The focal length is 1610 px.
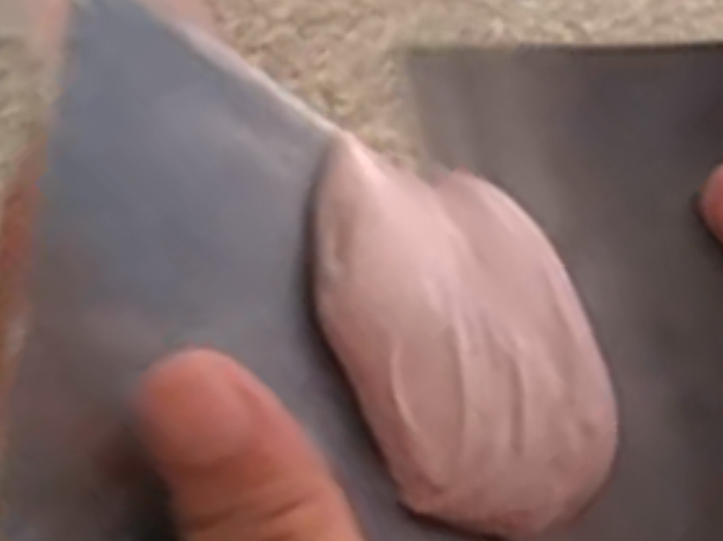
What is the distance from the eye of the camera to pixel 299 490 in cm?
23.6

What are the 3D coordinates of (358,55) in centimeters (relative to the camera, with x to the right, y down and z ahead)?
(-0.1, -15.0, 114.2)

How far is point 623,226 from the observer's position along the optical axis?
0.986 feet

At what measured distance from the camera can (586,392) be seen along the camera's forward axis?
27.8 centimetres

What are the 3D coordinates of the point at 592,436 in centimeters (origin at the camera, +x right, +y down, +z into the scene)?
(4.0, 2.9, 27.6)

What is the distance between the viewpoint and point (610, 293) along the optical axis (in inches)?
11.75

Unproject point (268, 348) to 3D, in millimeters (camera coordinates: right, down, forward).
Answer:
(-15, 13, 266)

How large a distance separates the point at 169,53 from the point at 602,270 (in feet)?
0.292

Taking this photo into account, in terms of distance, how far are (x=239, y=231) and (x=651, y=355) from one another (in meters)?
0.082

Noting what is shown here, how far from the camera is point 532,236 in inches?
11.39

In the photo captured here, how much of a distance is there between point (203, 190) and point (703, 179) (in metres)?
0.097

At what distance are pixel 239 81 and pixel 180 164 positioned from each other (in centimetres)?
2.2

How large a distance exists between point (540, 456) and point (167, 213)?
0.244 ft

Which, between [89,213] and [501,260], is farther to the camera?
[501,260]

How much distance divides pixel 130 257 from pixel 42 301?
1.9 cm

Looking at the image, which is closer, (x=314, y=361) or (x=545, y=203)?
(x=314, y=361)

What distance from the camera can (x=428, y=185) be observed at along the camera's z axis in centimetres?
29.9

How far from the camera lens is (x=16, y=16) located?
1244 mm

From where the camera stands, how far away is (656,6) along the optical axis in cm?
114.7

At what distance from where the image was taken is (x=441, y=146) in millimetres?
301
